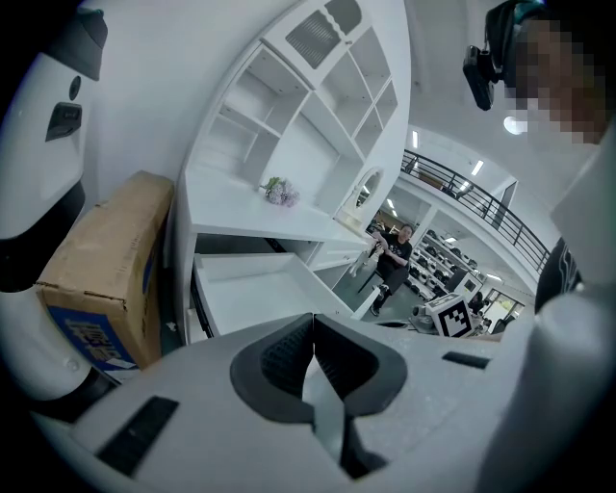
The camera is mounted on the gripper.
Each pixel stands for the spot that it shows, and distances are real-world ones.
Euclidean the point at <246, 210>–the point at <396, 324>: 16.0 inches
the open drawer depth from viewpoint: 15.5 inches
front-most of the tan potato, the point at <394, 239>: not found
